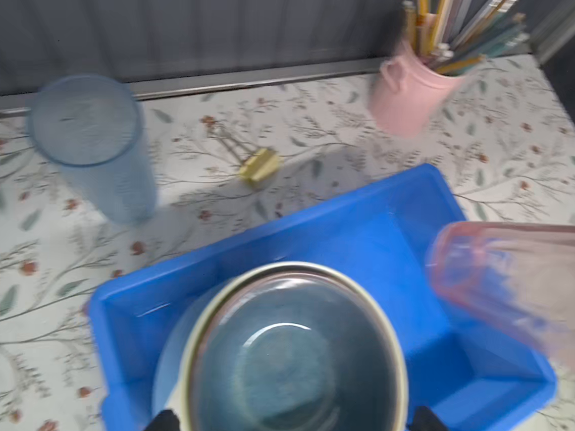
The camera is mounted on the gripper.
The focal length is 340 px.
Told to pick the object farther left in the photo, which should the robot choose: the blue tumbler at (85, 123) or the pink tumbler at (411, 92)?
the blue tumbler

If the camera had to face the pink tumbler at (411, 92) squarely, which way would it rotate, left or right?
right

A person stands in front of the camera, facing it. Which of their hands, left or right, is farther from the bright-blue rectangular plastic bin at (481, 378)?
right

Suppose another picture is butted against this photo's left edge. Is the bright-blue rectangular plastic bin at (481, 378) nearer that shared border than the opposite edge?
no

